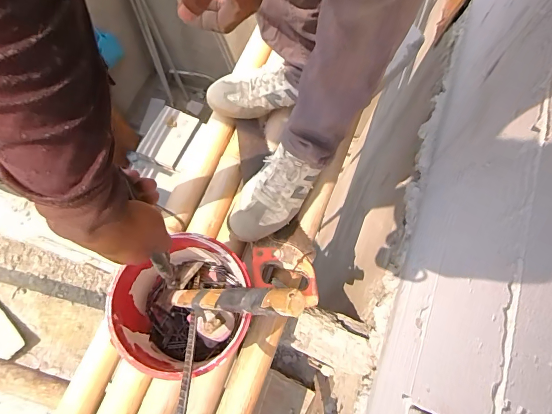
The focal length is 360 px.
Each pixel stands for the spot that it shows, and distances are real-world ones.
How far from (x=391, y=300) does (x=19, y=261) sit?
1.270 m

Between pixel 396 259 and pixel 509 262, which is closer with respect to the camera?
pixel 509 262

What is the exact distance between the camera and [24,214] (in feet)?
2.630

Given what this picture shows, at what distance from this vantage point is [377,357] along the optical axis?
716mm

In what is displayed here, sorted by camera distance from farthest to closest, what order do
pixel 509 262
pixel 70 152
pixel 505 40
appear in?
1. pixel 505 40
2. pixel 509 262
3. pixel 70 152

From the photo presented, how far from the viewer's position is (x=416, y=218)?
789mm

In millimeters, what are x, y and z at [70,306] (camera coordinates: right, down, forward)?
(-707, 341, 1245)

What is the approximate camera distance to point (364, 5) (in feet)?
1.328

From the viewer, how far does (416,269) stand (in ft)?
2.192

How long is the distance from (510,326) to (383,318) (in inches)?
15.47

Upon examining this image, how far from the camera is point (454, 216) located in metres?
0.588

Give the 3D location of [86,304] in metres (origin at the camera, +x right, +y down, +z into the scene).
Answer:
(-0.655, 0.337, 1.252)

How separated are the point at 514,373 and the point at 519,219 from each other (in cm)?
16.4

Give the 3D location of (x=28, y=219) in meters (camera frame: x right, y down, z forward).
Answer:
(-0.543, 0.028, 0.797)

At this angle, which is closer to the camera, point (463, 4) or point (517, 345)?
point (517, 345)

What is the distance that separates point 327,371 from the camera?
93.6 centimetres

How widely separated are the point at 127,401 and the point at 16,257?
982 mm

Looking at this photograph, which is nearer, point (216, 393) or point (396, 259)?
point (216, 393)

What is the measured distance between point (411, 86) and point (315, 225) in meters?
0.917

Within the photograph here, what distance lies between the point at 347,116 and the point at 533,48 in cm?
27.8

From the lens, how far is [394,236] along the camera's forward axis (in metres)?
0.853

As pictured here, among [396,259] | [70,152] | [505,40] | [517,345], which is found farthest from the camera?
[396,259]

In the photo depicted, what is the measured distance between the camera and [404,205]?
2.812 ft
